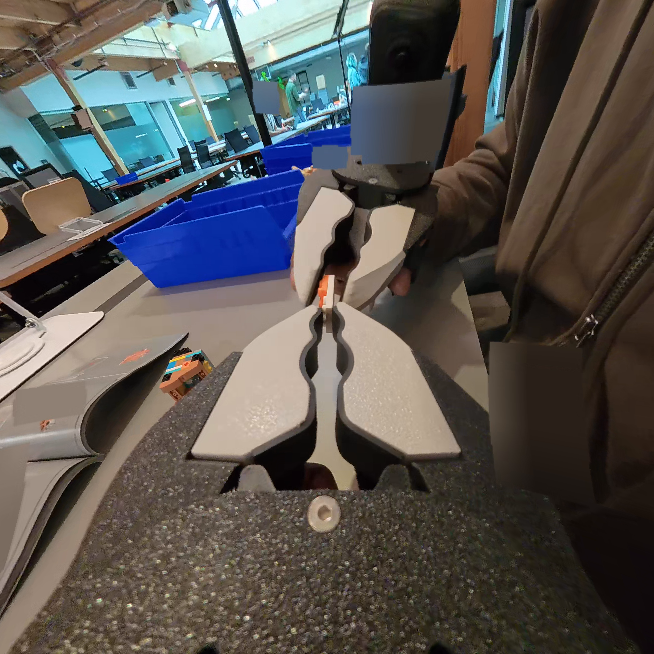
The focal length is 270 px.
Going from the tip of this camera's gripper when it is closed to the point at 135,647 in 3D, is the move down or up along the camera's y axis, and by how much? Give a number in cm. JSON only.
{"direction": "down", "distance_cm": 5.2}

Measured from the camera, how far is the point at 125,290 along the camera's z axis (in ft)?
1.79

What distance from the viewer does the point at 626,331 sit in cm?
13.6

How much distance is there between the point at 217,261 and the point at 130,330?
164 mm

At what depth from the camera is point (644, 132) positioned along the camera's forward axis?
0.13 metres

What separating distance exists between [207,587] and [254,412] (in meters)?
0.04

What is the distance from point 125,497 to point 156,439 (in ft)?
0.04

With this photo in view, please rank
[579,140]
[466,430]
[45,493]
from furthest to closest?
[45,493] > [579,140] > [466,430]

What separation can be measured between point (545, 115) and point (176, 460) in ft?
1.07

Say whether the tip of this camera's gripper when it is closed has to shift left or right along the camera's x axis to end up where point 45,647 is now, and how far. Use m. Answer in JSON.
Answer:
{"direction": "left", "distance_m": 0.040}

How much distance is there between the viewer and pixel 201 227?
0.40 metres

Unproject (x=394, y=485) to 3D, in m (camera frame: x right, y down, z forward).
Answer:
(0.014, 0.033, 0.057)

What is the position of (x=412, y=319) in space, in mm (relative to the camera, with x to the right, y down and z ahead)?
(87, -8, 281)

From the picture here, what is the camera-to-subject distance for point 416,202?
18.5cm

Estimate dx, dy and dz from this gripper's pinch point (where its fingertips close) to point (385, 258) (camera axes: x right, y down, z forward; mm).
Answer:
(35, -30, 15)

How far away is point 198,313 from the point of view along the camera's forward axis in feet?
1.31

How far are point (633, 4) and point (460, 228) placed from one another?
178mm

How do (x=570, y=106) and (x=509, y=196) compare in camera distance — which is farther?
(x=509, y=196)

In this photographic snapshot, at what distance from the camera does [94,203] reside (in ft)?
8.92

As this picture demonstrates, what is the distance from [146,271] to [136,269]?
201mm

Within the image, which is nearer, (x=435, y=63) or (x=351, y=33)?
(x=435, y=63)

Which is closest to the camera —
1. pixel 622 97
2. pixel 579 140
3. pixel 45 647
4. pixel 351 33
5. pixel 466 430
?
pixel 45 647

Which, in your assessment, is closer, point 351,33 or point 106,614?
point 106,614

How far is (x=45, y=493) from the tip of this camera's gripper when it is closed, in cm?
25.0

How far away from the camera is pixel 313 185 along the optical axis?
19.3 centimetres

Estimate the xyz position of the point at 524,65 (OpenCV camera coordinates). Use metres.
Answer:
(0.175, -0.232, 0.244)

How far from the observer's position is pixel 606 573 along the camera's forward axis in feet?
0.49
